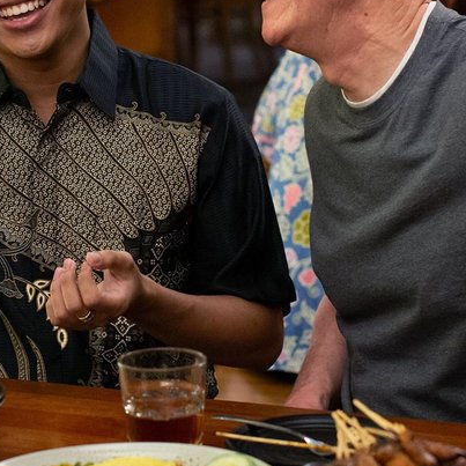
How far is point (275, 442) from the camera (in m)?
1.509
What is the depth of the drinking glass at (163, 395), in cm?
155.1
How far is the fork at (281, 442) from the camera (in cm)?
155.2
